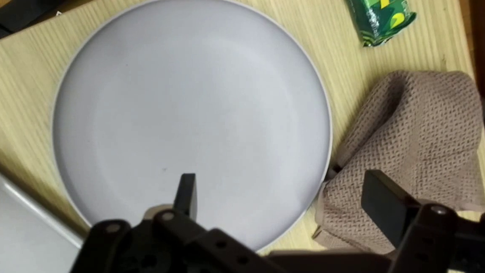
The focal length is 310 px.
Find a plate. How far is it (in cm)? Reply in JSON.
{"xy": [193, 118], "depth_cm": 30.1}
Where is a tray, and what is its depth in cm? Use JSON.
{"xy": [7, 185], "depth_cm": 28.1}
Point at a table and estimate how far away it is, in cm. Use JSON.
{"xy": [11, 109], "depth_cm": 28.5}
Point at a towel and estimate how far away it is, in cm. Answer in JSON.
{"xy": [426, 135], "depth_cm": 27.7}
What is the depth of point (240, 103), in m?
0.302
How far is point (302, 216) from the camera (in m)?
0.322
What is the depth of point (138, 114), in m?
0.295
